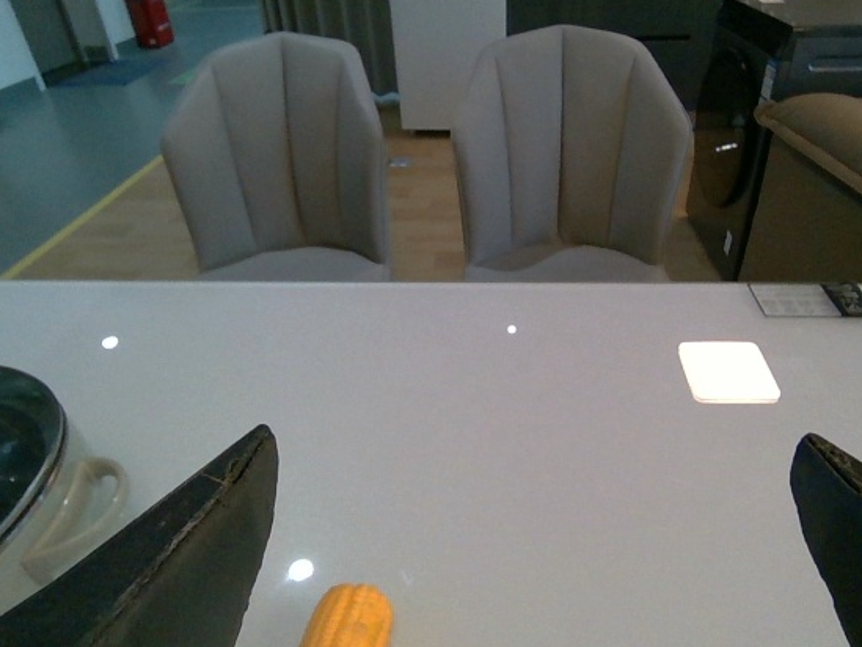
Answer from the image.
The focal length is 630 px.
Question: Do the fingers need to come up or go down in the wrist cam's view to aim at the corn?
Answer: Down

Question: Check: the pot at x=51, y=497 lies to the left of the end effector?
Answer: Yes

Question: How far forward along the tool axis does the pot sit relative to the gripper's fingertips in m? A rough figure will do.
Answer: 0.19 metres

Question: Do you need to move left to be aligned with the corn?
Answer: Yes

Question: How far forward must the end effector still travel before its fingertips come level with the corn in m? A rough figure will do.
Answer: 0.14 metres

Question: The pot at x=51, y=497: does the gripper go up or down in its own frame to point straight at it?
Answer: Down

